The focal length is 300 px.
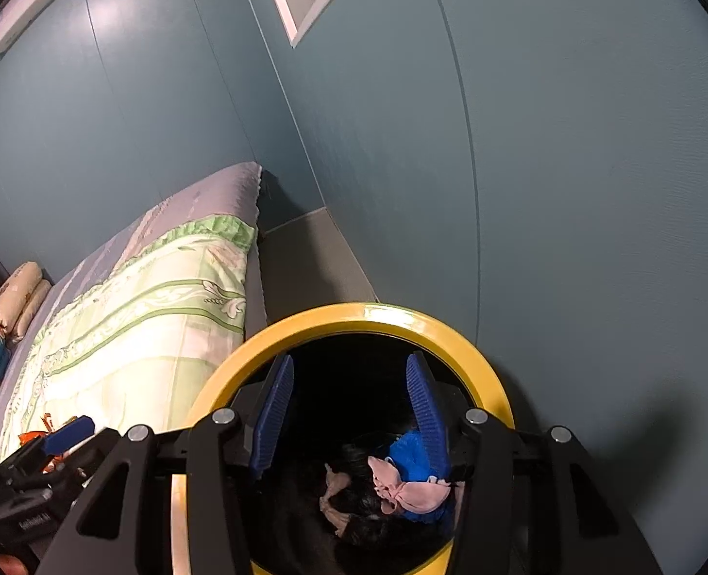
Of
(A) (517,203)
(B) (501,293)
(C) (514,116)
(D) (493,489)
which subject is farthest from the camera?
(B) (501,293)

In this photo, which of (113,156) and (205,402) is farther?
(113,156)

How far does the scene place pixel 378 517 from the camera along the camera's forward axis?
29.7 cm

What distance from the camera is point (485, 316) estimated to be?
27.8 cm

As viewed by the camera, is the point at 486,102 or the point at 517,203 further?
the point at 517,203

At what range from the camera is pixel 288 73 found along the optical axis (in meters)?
0.91

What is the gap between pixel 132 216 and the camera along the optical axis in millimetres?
1392

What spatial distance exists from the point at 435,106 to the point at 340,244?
3.946 ft

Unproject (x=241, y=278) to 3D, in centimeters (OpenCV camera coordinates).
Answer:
(-22.8, -1.7, 57.8)

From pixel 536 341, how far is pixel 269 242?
1.59 metres

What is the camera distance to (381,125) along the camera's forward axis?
1.090 ft

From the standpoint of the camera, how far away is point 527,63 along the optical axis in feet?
0.31

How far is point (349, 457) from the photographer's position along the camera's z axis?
359mm

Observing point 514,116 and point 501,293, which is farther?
point 501,293

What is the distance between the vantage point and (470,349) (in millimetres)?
212

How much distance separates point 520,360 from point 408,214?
0.797 ft

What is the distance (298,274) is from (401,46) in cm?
118.0

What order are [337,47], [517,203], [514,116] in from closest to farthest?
[514,116]
[517,203]
[337,47]

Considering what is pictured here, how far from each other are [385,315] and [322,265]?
3.550 ft

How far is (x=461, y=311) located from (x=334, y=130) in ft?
1.66

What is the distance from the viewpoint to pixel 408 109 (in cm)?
24.6

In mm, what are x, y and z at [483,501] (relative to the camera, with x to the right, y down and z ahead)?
(27, 45, 47)

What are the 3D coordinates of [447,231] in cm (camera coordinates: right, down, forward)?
(9.6, -5.7, 29.0)
